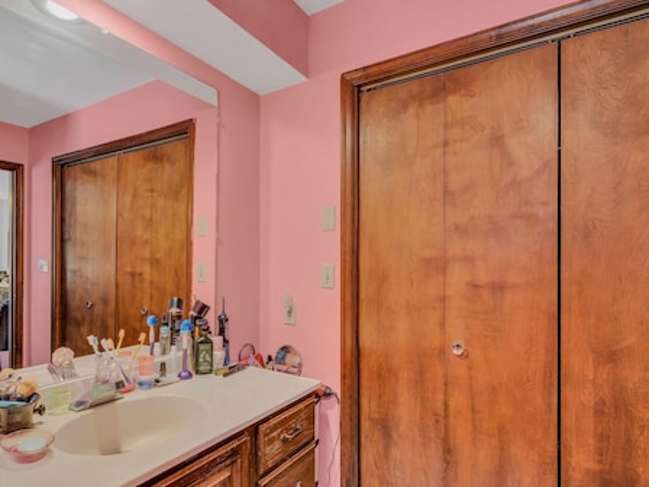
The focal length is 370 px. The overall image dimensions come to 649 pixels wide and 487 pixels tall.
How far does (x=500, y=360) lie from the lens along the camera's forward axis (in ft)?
4.42

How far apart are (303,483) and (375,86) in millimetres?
1649

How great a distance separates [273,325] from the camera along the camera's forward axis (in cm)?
191

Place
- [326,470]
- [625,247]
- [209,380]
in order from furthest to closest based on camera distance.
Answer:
[326,470] > [209,380] > [625,247]

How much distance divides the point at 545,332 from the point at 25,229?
5.77 feet

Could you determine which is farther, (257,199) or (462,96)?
(257,199)

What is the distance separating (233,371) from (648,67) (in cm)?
180

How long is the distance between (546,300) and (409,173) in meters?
0.71

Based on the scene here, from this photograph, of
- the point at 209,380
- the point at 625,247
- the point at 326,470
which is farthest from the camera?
the point at 326,470

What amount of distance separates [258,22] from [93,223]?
1.03m

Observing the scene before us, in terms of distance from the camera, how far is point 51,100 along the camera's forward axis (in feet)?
3.99

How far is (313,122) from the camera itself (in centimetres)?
181

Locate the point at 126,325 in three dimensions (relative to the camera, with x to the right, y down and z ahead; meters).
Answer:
(-0.76, 0.32, 1.41)

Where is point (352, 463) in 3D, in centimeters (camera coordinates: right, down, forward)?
(13, 100, 162)

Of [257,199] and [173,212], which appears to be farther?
[257,199]

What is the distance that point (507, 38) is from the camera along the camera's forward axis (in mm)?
1367

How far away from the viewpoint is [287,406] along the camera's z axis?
49.0 inches

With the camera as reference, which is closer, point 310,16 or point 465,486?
point 465,486

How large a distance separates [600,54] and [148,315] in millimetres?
1867

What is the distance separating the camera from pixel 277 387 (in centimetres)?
135

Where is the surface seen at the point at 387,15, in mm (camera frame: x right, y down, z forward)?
(270, -968, 1625)

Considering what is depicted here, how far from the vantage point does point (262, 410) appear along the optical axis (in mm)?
1131

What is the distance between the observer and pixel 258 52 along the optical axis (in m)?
1.64
